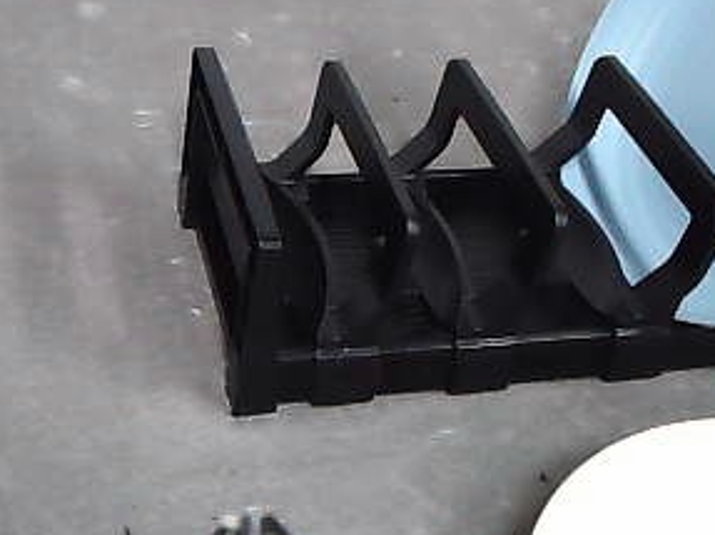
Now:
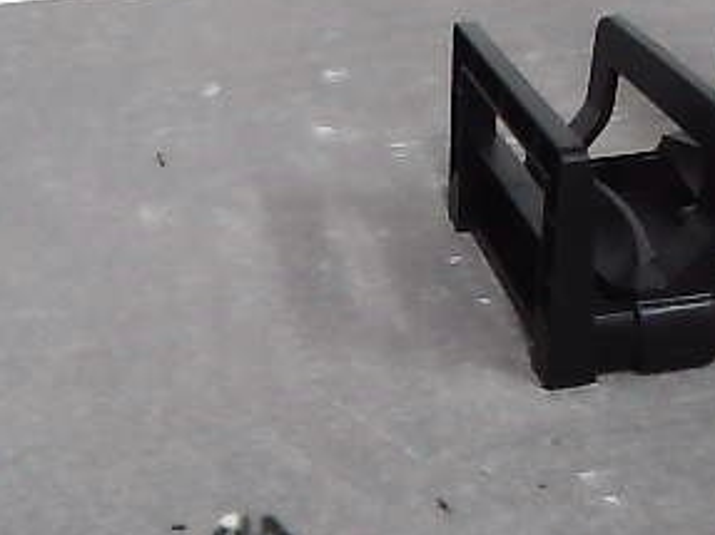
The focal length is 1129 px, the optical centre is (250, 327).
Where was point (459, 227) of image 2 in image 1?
[185, 223]
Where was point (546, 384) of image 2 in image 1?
[234, 410]
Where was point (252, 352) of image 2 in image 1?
out of view
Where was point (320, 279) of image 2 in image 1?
[48, 271]
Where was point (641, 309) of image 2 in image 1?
[318, 356]
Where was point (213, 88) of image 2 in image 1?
out of view
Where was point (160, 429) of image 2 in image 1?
out of view
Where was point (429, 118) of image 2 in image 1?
[175, 82]
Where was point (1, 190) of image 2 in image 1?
out of view
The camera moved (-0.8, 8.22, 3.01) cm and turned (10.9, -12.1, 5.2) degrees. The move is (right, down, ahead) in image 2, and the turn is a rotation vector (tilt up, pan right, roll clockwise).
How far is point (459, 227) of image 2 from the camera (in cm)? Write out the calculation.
Match in image 1: (185, 223)
Lens distortion: small
Without the rotation = (185, 223) rotated by (-10.9, 12.1, -5.2) degrees = (426, 434)
Parallax in y = 434 − 227 = 207 px
Pixels from centre = 434 − 327 = 107 px
Depth = (focal length × move down − pixels from centre × move ahead) / parallax = (1129 × 8.22 − 107 × 3.01) / 207 = (9280.38 − 322.07) / 207 = 8958.31 / 207 = 43.3 cm
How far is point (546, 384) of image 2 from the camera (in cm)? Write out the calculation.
Match in image 1: (234, 410)
Lens distortion: small
Without the rotation = (234, 410) rotated by (-10.9, 12.1, -5.2) degrees = (498, 626)
Parallax in y = 626 − 384 = 242 px
Pixels from centre = 626 − 327 = 299 px
Depth = (focal length × move down − pixels from centre × move ahead) / parallax = (1129 × 8.22 − 299 × 3.01) / 242 = (9280.38 − 899.99) / 242 = 8380.39 / 242 = 34.6 cm
